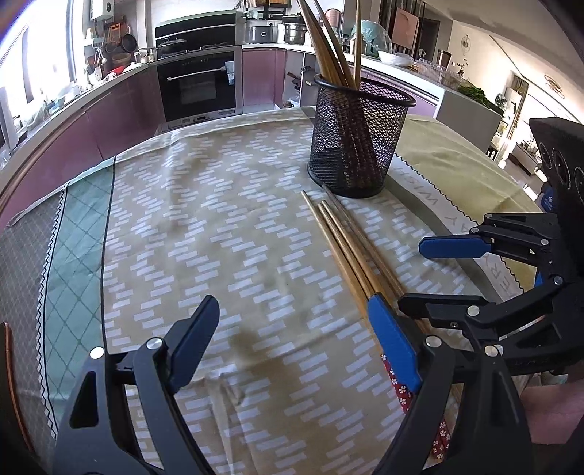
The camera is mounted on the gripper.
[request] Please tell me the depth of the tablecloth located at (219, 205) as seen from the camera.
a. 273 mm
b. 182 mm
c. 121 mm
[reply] b
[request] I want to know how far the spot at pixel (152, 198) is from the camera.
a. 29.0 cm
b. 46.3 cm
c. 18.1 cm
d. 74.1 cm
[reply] c
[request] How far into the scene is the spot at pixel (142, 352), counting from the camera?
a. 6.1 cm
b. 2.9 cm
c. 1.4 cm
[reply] a
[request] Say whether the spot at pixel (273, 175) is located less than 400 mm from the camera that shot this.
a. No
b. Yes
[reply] b
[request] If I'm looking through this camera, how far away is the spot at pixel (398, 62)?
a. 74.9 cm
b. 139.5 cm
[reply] a
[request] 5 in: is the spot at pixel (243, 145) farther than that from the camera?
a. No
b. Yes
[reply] b
